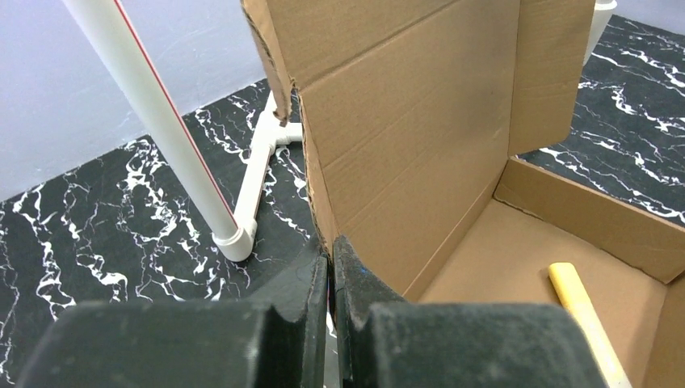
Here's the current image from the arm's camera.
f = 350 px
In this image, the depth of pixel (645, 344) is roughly 29.8 cm.
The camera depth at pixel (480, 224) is 38.8 cm.
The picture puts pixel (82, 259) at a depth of 41.6 cm.
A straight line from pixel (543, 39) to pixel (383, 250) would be 23.3 cm long.
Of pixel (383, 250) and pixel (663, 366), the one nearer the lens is pixel (383, 250).
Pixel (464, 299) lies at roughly 33.7 cm from the camera.
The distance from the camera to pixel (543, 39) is 29.3 cm.
